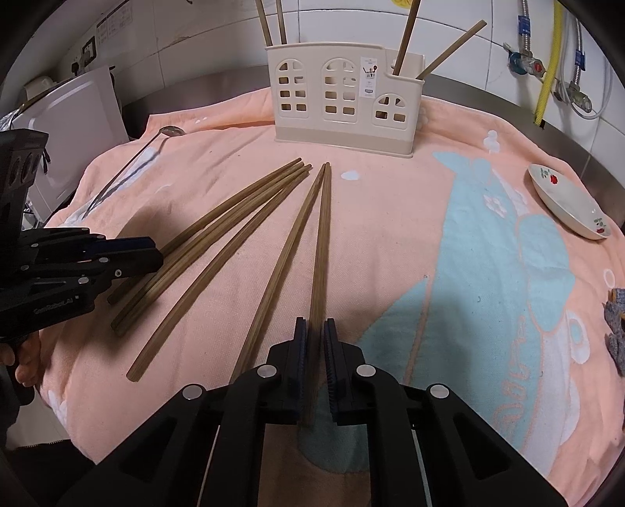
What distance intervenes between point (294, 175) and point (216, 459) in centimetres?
23.3

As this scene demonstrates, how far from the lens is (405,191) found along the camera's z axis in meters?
0.217

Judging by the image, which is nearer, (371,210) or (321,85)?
(371,210)

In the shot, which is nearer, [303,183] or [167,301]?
[167,301]

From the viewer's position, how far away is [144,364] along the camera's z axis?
0.110 m

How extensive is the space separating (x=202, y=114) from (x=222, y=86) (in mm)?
74

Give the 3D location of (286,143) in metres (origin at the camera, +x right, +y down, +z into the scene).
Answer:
(-0.034, -0.166, 0.296)

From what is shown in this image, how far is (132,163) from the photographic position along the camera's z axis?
0.299 meters

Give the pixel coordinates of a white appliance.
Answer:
(78, 117)

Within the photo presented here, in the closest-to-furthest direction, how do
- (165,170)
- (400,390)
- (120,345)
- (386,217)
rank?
(400,390), (120,345), (386,217), (165,170)

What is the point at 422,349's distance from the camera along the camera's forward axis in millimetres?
116

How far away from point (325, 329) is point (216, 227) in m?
0.127

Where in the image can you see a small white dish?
[566,207]

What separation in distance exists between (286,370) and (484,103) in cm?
46.3

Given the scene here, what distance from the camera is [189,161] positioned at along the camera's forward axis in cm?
28.3

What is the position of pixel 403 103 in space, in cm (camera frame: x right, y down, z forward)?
(10.7, -18.8, 21.8)

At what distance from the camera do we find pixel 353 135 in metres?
0.267

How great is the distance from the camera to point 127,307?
0.441 feet

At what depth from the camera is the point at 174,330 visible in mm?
127
